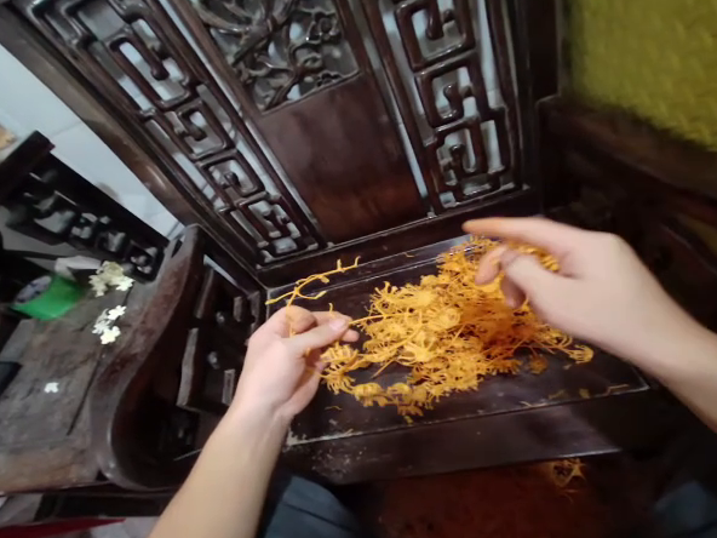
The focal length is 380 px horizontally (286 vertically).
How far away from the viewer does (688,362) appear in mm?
202

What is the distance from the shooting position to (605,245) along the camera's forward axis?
22.8 cm

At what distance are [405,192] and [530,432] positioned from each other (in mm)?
481

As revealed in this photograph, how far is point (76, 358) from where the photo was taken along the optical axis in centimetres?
52.6

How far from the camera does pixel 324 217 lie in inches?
26.24

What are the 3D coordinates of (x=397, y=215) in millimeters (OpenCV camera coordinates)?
(65, -115, 673)

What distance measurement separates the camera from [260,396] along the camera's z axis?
27.5 cm

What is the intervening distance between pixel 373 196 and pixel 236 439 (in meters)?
0.51

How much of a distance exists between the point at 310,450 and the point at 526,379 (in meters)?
0.32

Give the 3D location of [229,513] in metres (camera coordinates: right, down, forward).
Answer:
(-0.101, 0.251, 0.254)

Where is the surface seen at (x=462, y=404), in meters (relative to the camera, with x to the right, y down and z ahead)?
(0.138, 0.236, 0.476)

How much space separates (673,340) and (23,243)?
3.033ft

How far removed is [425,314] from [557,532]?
471 mm

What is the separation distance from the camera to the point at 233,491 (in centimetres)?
25.9

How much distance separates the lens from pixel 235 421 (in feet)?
0.89

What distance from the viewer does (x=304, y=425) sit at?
516 millimetres

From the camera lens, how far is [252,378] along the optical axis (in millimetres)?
281

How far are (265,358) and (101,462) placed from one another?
23.5cm
